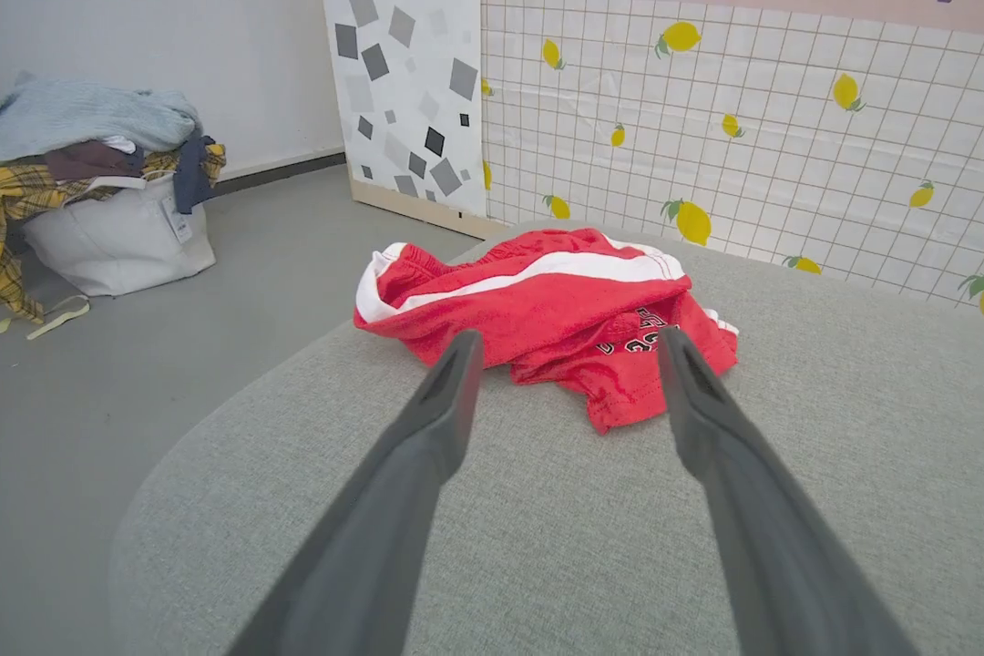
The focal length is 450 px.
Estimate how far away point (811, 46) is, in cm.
75.0
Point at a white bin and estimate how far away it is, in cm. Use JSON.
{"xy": [117, 240], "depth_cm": 93.8}
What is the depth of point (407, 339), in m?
0.312
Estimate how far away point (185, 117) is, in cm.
99.2
